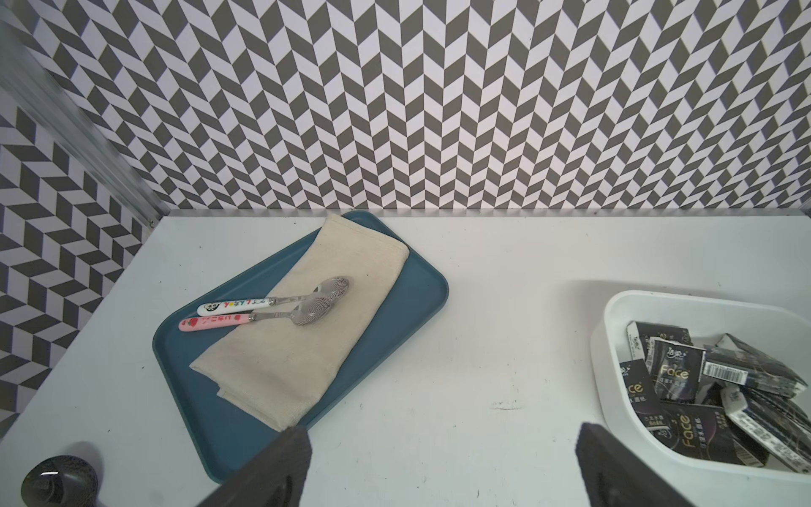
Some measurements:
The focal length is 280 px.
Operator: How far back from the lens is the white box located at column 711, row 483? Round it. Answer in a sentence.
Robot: Relative to the camera, the white box located at column 711, row 483 sits at a depth of 27 cm.
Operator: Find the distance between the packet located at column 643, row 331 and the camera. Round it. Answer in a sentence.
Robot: The packet located at column 643, row 331 lies at roughly 34 cm from the camera.
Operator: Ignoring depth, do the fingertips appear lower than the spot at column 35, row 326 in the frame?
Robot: Yes.
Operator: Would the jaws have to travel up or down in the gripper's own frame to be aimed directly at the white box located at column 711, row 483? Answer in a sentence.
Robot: For pointing at the white box located at column 711, row 483, the required vertical shift in the gripper's own frame is down.
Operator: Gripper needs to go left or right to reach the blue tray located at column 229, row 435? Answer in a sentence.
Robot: With the gripper as reference, the blue tray located at column 229, row 435 sits to the left.
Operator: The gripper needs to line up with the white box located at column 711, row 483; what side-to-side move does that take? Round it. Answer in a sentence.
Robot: Centering the tool tip on the white box located at column 711, row 483 calls for a sideways translation of 28 cm right.
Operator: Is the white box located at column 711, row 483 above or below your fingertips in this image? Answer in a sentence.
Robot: In the image, the white box located at column 711, row 483 is below the fingertips.
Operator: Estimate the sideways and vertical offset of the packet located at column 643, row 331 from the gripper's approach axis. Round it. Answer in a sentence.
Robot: The in-plane displacement from the gripper axis to the packet located at column 643, row 331 amounts to 27 cm right and 13 cm down.
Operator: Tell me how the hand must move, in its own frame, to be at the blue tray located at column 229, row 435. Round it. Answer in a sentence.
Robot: In the gripper's frame, the offset from the fingertips to the blue tray located at column 229, row 435 is 20 cm left, 19 cm down and 12 cm forward.
